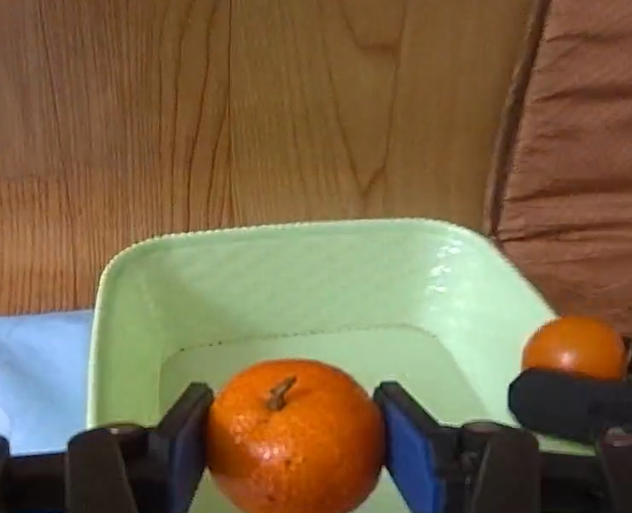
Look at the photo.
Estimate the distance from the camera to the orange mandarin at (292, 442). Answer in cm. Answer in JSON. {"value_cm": 12}
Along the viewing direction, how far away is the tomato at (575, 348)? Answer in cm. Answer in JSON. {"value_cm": 16}
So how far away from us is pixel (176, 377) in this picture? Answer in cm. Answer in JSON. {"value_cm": 27}
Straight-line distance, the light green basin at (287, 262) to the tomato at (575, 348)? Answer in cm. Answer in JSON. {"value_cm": 15}
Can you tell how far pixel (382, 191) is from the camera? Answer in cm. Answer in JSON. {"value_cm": 37}
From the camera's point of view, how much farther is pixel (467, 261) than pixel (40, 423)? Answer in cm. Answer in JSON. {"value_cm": 5}
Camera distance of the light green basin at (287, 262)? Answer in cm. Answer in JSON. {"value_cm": 29}
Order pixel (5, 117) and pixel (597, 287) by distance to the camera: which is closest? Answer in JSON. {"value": "pixel (5, 117)"}
